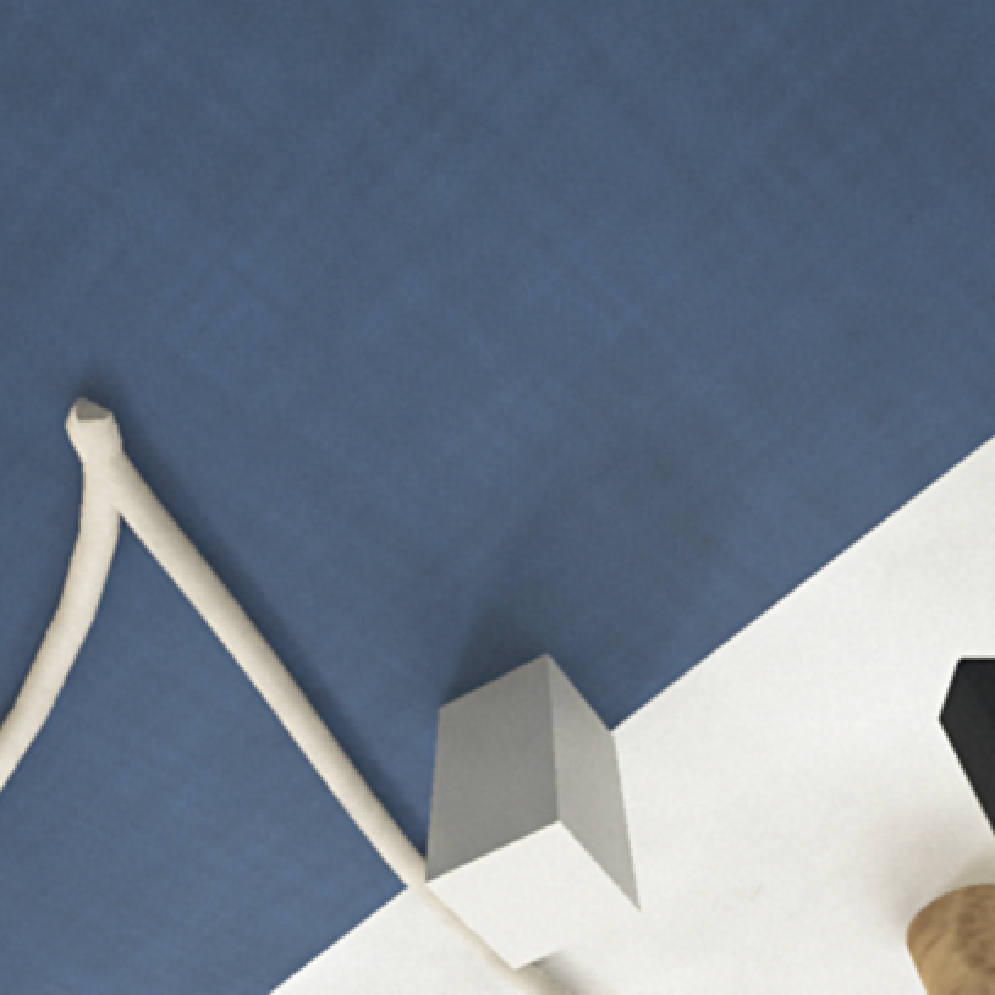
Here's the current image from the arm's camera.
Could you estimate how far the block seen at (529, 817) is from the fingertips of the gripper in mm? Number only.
78

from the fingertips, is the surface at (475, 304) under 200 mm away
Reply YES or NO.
YES

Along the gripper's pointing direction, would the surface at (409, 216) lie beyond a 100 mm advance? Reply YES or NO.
NO

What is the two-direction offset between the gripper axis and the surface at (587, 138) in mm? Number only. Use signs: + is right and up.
+18, +40

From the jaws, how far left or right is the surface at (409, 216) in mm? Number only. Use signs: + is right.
-12

